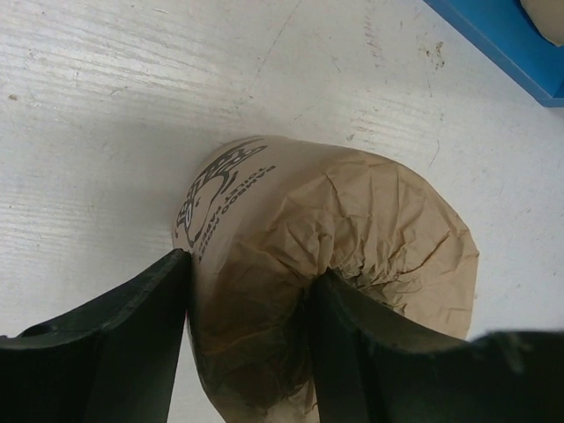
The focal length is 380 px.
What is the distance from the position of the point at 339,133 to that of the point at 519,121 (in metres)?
0.139

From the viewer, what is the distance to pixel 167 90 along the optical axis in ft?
0.641

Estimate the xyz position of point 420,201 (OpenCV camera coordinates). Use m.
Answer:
(0.046, -0.003, 0.130)

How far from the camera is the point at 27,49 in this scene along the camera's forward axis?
0.170 meters

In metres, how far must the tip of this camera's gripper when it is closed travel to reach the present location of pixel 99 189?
0.100

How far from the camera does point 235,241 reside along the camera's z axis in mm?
113

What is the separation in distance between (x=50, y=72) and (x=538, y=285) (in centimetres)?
38.2

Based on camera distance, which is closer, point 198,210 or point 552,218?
point 198,210

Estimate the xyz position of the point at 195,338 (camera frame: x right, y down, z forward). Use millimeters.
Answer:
(-28, 41, 120)

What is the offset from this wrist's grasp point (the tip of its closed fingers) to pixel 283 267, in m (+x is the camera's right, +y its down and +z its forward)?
(0.015, -0.002, -0.035)

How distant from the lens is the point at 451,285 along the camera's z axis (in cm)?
13.8

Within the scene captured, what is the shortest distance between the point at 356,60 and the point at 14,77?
0.588ft

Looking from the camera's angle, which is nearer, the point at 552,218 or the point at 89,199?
the point at 89,199

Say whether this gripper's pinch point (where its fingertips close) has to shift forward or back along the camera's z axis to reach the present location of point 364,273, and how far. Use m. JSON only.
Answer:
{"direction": "back", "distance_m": 0.024}

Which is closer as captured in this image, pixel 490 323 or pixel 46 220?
pixel 46 220

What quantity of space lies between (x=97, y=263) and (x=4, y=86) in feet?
0.323

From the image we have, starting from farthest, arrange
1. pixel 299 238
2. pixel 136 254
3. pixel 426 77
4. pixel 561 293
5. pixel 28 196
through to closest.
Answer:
pixel 561 293, pixel 426 77, pixel 136 254, pixel 28 196, pixel 299 238

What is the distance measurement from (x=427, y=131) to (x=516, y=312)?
187 mm

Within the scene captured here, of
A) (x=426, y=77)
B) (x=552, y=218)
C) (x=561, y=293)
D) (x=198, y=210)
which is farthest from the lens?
(x=561, y=293)

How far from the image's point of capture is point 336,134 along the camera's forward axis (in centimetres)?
23.3

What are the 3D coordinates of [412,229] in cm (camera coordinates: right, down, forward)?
(4.3, 0.6, 12.9)

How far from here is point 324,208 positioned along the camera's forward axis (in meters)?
0.117

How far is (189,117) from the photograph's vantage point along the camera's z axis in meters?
0.203

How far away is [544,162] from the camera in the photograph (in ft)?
0.965

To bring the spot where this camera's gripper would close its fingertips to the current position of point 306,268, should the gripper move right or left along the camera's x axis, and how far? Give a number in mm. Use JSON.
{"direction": "right", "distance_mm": 22}

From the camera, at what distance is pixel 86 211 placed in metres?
0.197

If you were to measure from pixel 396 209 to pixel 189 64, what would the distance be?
133 mm
